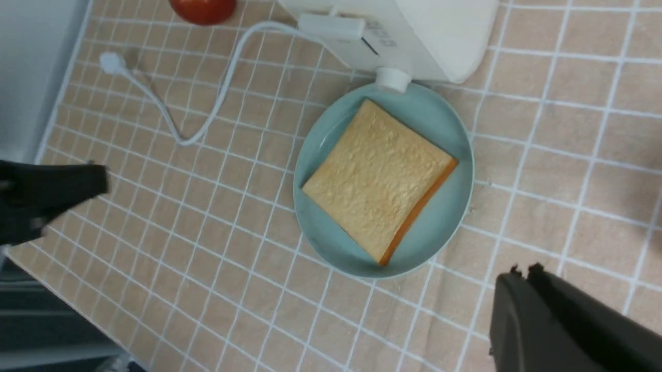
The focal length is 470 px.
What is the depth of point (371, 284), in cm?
44.9
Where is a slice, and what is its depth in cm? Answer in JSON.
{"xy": [385, 169], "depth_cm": 43.3}
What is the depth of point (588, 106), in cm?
38.1
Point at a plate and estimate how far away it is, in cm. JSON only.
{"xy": [419, 107], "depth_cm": 44.3}
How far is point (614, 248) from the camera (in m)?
0.351
